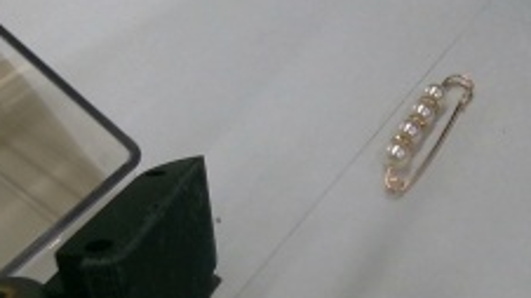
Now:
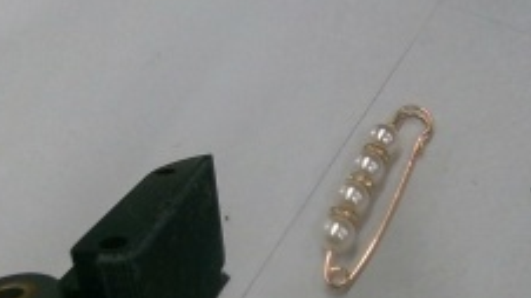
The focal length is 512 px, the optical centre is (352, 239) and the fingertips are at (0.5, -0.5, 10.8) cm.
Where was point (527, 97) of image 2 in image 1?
out of view
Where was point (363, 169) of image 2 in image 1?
[418, 113]
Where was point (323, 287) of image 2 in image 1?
[384, 190]
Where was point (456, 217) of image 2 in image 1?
[489, 152]
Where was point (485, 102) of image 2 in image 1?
[515, 77]
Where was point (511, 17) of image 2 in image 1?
out of view
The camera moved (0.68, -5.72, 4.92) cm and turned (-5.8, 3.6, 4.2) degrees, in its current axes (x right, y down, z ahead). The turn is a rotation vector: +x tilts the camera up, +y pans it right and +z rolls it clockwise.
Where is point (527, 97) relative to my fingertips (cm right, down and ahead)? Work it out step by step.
Match in image 1: out of view, so can't triangulate
Estimated depth ≈ 19.6 cm
Right of the camera = (x − centre x) × depth ÷ focal length = (527 − 352) × 19.6 ÷ 512 = 6.7 cm
Down from the camera = (y − centre y) × depth ÷ focal length = (97 − 239) × 19.6 ÷ 512 = -5.4 cm
Offset = (right, down, depth) − fingertips = (6.7, -5.4, 19.6) − (0.5, -0.5, 10.8) = (6.2, -4.9, 8.8) cm
Between the fingers? no
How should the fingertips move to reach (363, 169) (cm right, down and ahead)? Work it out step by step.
Match in image 1: (418, 113)
Lens distortion: small
With the camera's turn undone = (418, 113) rotated by (5.8, -3.6, -4.2) degrees = (376, 54)
Disparity in y = 54 − 169 = -115 px
Pixels from centre = 54 − 239 = -185 px
Depth = (focal length × move down − pixels from centre × move ahead) ÷ disparity = (512 × (-5.72) − (-185) × 4.92) ÷ (-115) = (-2928.64 − (-910.2)) ÷ (-115) = -2018.44 ÷ (-115) = 17.6 cm
Right of the camera = (x − centre x) × depth ÷ focal length = (363 − 352) × 17.6 ÷ 512 = 0.4 cm
Down from the camera = (y − centre y) × depth ÷ focal length = (169 − 239) × 17.6 ÷ 512 = -2.4 cm
Offset = (right, down, depth) − fingertips = (0.4, -2.4, 17.6) − (0.5, -0.5, 10.8) = (-0.1, -1.9, 6.8) cm
Between the fingers? no
